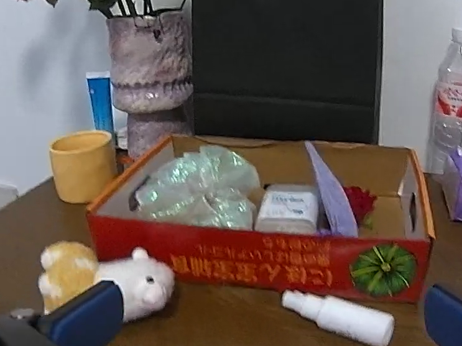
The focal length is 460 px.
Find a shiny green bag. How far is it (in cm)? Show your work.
Location: (207, 192)
Endpoints: (141, 180), (257, 190)
Apparent span = √((257 - 141)² + (190 - 180)²) = 116 px
True span ≈ 12.5 cm
Depth = focal length · true span / apparent span = 460 · 12.5 / 116 = 49.6 cm
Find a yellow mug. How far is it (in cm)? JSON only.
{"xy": [83, 166], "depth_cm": 58.7}
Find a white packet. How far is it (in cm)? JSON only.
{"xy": [288, 207], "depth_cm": 48.9}
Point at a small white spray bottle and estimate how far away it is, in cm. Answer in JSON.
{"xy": [341, 316], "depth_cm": 36.1}
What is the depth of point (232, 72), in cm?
60.5
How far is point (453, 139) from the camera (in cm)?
60.8
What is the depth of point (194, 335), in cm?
37.3
